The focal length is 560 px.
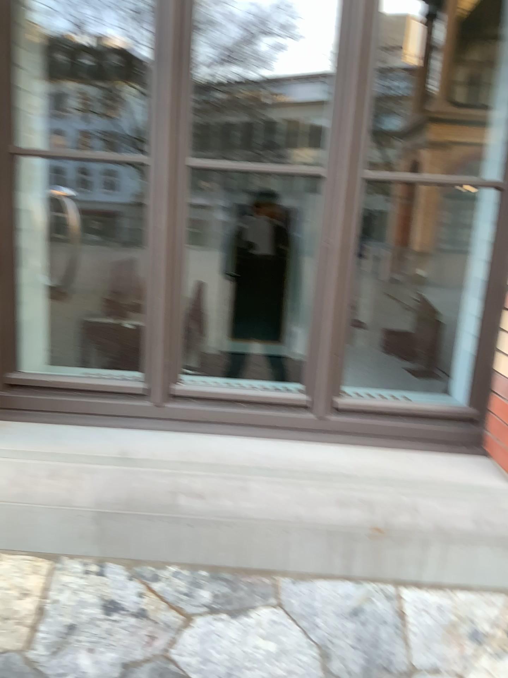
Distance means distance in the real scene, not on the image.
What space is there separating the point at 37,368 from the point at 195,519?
79 cm

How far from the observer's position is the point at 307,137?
1.80 meters

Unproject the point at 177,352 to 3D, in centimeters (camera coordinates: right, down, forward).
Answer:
(-26, 7, 194)

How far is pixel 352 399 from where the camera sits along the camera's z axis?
6.43ft

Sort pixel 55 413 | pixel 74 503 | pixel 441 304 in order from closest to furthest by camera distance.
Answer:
pixel 74 503 < pixel 55 413 < pixel 441 304

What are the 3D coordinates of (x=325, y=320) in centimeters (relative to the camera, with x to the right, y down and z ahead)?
(24, -4, 187)

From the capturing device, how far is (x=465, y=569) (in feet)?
5.47

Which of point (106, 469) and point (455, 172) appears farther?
point (455, 172)

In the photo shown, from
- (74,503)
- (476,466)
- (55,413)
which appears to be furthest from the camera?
(55,413)

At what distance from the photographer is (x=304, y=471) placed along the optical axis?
1.75 m

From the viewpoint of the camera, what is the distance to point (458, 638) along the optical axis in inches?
69.0

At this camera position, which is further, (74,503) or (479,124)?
(479,124)

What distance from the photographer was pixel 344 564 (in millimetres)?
1687

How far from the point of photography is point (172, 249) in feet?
6.10

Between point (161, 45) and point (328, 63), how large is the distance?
1.72 ft

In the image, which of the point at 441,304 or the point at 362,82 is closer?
the point at 362,82

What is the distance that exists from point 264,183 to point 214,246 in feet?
0.88

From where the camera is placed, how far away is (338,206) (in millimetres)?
1808

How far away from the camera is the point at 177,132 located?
1.79 meters

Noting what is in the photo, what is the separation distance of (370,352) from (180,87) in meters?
2.66

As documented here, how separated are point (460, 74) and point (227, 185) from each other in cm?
288

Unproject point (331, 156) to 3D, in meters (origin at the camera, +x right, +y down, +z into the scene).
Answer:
(0.25, -0.56, 1.78)

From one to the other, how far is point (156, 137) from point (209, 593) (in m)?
1.44
